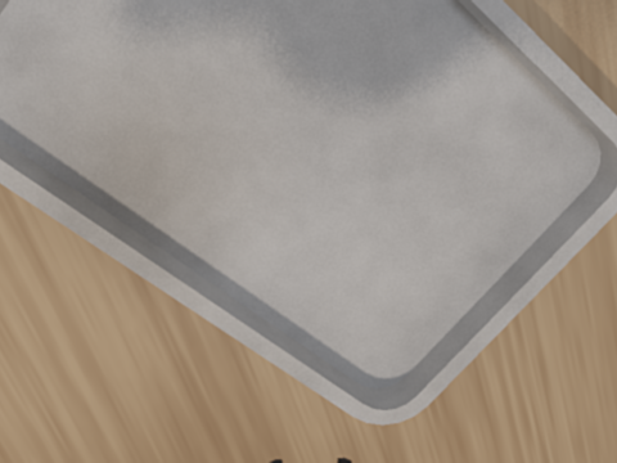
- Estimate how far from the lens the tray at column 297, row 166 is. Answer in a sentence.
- The tray at column 297, row 166 lies at roughly 24.1 cm from the camera.
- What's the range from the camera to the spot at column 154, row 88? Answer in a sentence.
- The estimated depth of the spot at column 154, row 88 from the camera is 22.6 cm.
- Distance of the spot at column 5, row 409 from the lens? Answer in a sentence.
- From where the picture was taken, the spot at column 5, row 409 is about 26.5 cm away.
